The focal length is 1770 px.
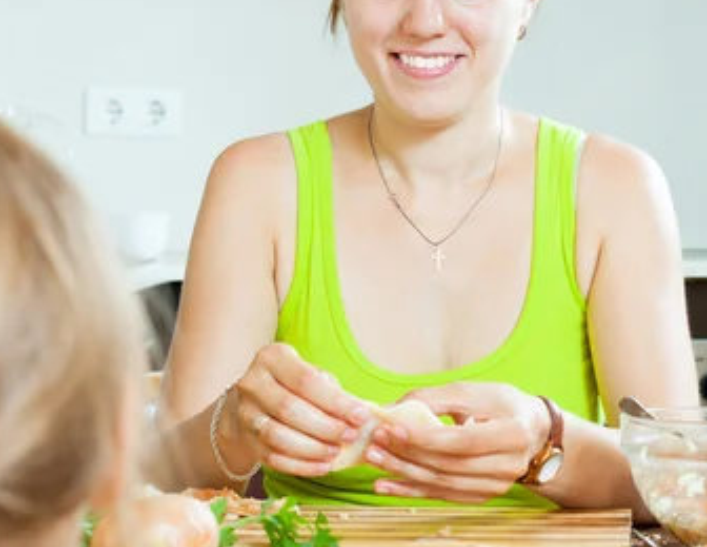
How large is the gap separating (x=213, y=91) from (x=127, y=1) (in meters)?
0.26

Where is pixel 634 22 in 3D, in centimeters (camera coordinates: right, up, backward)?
(56, 50, -353)

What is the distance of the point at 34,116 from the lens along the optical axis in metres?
3.58

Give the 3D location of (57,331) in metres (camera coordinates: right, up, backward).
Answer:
(-0.10, -0.02, -0.63)

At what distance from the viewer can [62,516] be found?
660 mm

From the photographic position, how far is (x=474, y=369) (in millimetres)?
1871

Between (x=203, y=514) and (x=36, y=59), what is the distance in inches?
98.8

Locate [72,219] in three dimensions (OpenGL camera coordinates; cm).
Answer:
(-10, 2, -65)

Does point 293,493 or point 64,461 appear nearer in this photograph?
point 64,461

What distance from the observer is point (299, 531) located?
1392 mm

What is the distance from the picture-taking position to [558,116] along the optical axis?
355 centimetres

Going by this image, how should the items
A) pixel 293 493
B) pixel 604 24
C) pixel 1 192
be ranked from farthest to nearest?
pixel 604 24 → pixel 293 493 → pixel 1 192

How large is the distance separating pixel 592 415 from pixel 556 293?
0.52 ft

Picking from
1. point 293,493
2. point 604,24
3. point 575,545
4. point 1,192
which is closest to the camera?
point 1,192

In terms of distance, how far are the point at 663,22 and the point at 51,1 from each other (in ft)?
4.06

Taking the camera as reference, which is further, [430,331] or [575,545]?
[430,331]

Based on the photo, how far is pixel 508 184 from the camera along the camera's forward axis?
2.01 metres

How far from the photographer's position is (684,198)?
3.52 m

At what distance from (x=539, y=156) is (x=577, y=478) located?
518mm

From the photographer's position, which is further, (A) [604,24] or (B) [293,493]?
(A) [604,24]

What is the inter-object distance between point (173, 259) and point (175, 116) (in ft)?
1.26

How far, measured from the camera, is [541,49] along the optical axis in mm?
3540

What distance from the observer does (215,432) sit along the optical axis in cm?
168
